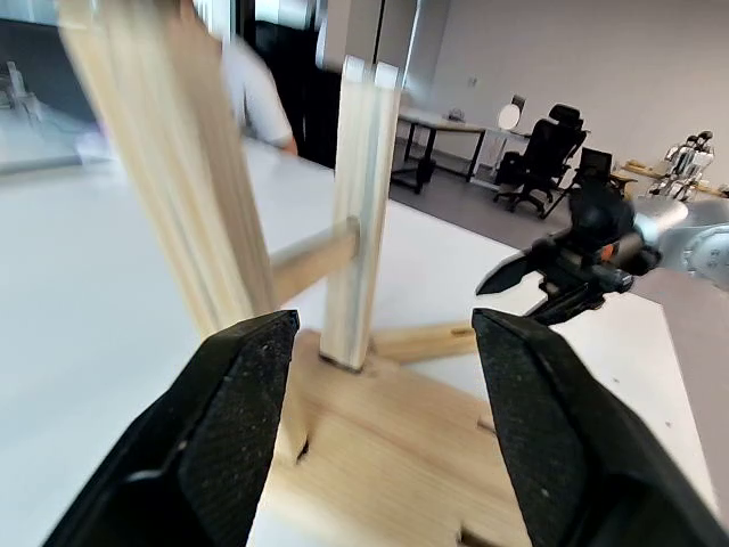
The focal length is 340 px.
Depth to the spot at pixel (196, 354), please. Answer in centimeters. 6.8 centimeters
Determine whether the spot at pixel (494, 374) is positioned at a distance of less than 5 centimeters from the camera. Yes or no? No
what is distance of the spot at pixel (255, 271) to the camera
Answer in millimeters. 139 millimeters
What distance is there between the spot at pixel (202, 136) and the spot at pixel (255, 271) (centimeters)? 5.1 centimeters
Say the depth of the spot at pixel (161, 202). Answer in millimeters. 124 millimeters
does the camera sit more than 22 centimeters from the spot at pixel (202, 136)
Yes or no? No
